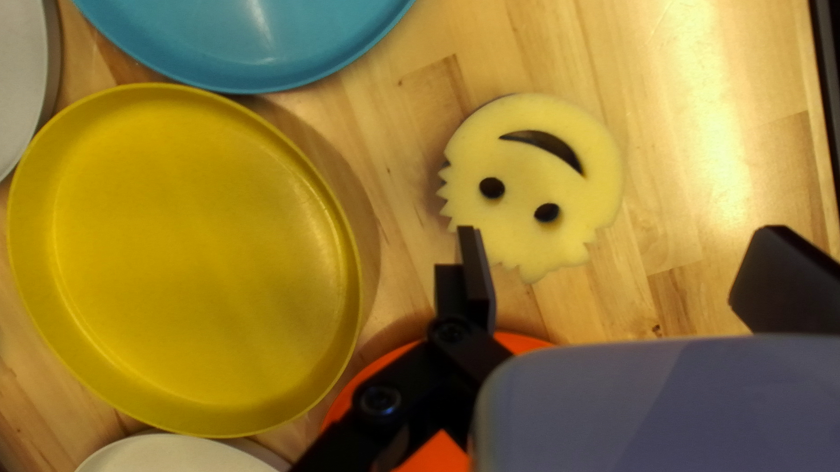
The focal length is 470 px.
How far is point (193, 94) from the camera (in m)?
0.280
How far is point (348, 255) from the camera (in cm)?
31.5
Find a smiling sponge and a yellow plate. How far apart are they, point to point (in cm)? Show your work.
Smiling sponge: at (551, 171), depth ≈ 25.4 cm
Yellow plate: at (184, 262), depth ≈ 33.6 cm
Difference across the image ≈ 24.6 cm
Depth difference = 33.6 − 25.4 = 8.2 cm
Straight-line distance = √(difference across the image² + depth difference²) = √(24.6² + 8.2²) = 25.9 cm
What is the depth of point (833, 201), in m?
0.279
